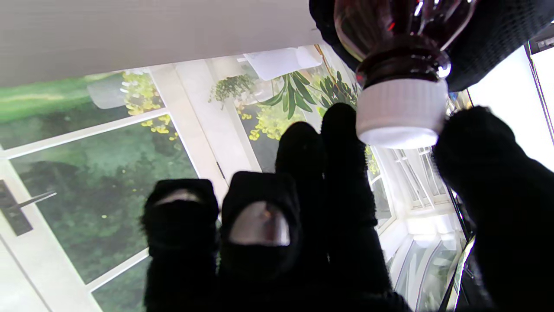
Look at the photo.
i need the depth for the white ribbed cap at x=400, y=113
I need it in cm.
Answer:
7.5 cm
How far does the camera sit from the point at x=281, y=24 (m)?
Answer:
0.482 m
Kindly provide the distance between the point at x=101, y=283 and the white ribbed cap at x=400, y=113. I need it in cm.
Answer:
45.1 cm
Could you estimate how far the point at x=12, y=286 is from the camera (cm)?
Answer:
28.5 cm
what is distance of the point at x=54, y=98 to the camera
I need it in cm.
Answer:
33.5 cm
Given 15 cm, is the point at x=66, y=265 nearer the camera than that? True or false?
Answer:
false
